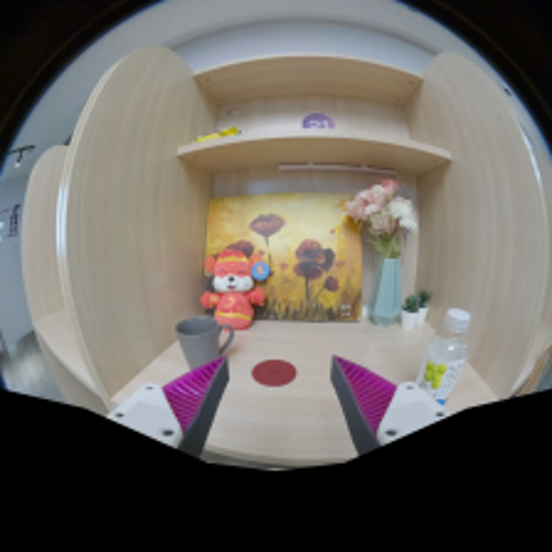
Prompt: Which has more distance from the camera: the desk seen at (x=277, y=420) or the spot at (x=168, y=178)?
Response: The spot at (x=168, y=178).

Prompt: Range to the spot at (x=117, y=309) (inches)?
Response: 12.6 in.

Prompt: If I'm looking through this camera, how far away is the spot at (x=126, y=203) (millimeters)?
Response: 330 mm.

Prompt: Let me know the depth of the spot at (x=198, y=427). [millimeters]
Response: 78 mm.

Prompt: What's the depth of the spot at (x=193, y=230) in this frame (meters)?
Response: 0.611 m.

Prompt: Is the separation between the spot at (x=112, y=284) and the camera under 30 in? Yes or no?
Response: Yes.

